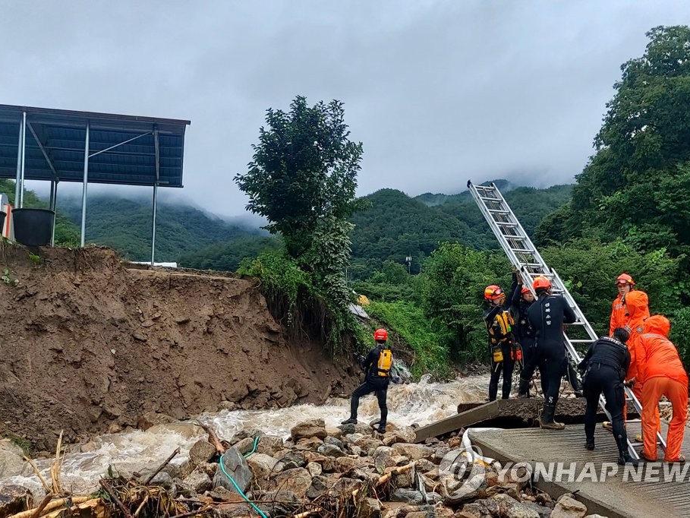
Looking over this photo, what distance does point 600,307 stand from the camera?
15.2 meters

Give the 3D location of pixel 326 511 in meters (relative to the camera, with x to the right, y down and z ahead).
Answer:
(-0.17, 2.22, 4.76)

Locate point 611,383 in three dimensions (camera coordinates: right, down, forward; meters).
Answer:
(3.12, 1.46, 6.40)

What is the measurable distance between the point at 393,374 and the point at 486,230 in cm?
3926

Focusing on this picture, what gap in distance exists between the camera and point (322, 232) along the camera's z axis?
48.8ft

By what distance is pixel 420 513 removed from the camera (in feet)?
16.3

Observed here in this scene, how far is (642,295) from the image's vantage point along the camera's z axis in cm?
712

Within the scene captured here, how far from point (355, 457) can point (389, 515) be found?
7.64 ft

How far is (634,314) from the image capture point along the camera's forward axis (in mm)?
7124

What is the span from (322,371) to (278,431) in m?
4.07

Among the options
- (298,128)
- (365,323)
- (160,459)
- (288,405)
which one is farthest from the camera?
(365,323)

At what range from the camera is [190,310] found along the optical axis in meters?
12.3

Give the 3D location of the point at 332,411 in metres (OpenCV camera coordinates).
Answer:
(-0.30, 3.51, 12.47)

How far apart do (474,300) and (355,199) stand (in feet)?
22.5

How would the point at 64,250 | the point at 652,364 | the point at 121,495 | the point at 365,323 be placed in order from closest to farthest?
the point at 121,495 < the point at 652,364 < the point at 64,250 < the point at 365,323

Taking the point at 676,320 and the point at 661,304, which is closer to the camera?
the point at 676,320

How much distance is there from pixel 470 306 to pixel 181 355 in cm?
1091

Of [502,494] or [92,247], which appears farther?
[92,247]

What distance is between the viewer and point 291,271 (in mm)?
14082

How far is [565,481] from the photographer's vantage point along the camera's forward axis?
580 cm

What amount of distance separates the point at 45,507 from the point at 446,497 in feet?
12.3

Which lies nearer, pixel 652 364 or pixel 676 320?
pixel 652 364

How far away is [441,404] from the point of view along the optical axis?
12521mm
